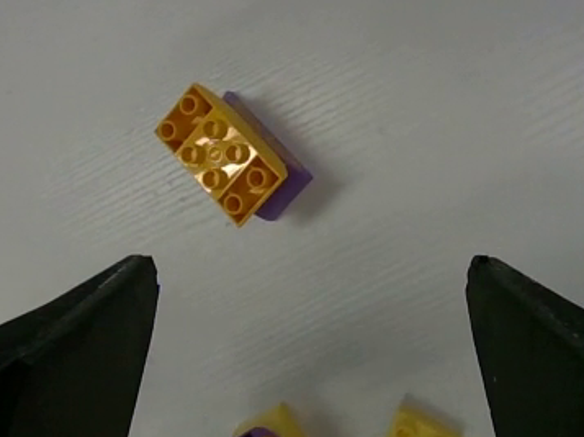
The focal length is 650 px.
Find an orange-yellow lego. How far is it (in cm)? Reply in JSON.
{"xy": [206, 135], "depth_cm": 28.8}
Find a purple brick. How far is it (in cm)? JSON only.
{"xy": [287, 192], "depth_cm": 30.7}
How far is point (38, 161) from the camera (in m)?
0.373
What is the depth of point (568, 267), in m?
0.277
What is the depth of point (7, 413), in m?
0.081
